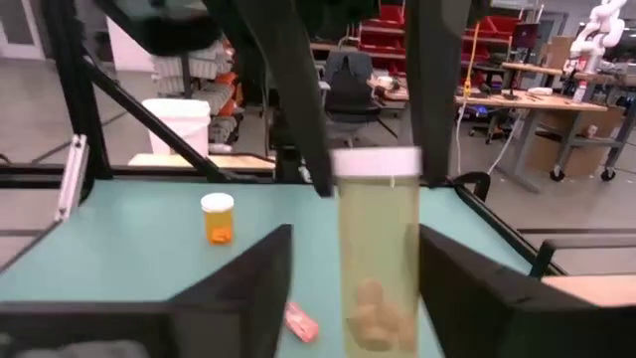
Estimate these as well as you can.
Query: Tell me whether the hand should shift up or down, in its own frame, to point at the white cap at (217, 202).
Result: Down.
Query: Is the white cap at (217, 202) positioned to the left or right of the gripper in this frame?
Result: Left.
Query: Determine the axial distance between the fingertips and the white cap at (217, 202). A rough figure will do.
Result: 13 inches.
